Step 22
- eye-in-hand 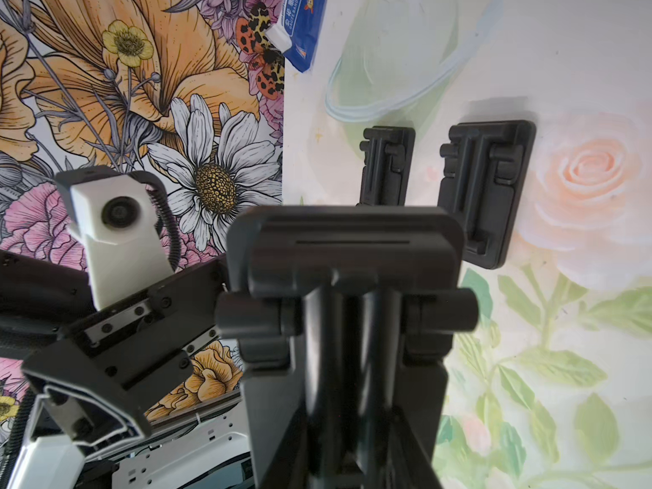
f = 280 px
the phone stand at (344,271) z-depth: 7.0 centimeters
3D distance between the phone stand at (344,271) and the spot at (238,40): 64.4 centimeters
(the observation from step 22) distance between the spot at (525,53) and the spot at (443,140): 8.8 centimeters
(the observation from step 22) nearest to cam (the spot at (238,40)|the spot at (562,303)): The spot at (562,303)
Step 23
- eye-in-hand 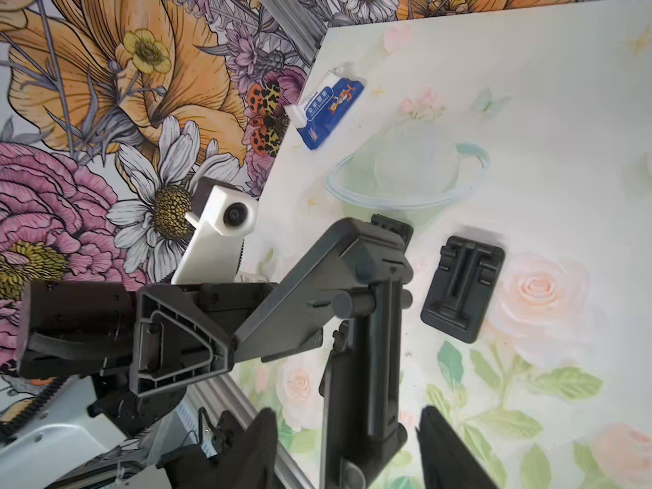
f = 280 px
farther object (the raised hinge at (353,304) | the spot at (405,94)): The spot at (405,94)
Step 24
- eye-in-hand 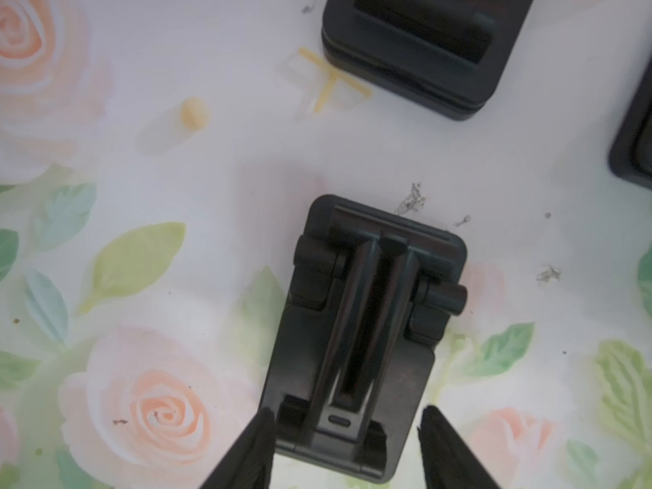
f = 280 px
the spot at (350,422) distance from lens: 10.8 centimeters
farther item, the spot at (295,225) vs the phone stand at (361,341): The spot at (295,225)
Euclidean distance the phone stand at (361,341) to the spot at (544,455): 12.1 centimeters
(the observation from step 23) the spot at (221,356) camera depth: 15.9 centimeters
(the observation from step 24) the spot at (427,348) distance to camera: 11.5 centimeters
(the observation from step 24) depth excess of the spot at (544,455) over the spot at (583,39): 2.3 centimeters
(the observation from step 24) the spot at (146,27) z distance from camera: 12.8 centimeters
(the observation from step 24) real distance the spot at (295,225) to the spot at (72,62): 11.4 centimeters
